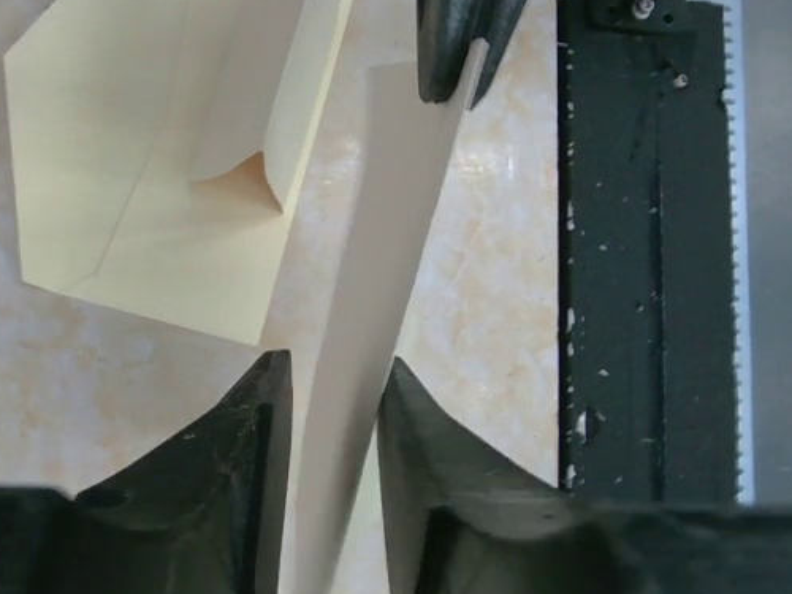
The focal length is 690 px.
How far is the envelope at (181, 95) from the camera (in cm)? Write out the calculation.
Physical size ~ 16.8 cm
Endpoints: (10, 50), (316, 132)
Apparent size = sqrt((316 - 10)**2 + (132 - 50)**2) = 317 px
Distance = focal length * physical size / apparent size = 690 * 16.8 / 317 = 36.6 cm
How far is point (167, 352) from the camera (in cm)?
36.8
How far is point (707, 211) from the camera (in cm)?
44.0
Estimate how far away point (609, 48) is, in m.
0.438
